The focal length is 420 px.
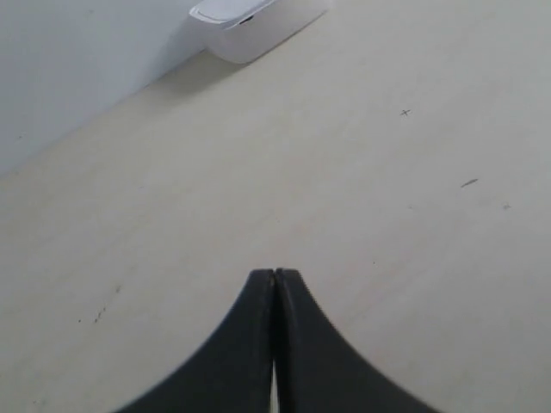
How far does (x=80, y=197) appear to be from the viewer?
482 millimetres

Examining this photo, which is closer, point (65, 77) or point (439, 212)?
point (439, 212)

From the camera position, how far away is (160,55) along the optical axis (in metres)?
0.625

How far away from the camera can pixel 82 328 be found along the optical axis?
1.123 feet

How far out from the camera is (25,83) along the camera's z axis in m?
0.552

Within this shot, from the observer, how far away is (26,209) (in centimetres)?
50.5

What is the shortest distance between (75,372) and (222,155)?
9.13 inches

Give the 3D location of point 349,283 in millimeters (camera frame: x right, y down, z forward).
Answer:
(51, 65, 286)

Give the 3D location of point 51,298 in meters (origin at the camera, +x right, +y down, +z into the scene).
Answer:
(-0.197, 0.099, 0.379)

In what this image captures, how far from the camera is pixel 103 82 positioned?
1.977 feet

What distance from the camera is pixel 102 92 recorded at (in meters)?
0.608

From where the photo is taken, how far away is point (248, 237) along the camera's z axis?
1.142ft

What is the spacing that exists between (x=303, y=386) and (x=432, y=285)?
22.4cm

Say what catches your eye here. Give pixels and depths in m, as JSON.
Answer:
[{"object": "container", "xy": [254, 26], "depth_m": 0.541}]

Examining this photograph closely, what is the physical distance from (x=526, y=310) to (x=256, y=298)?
20.6 centimetres

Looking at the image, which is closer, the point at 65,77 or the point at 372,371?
the point at 372,371

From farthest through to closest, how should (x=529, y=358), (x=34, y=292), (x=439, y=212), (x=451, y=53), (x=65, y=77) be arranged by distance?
1. (x=65, y=77)
2. (x=451, y=53)
3. (x=34, y=292)
4. (x=439, y=212)
5. (x=529, y=358)
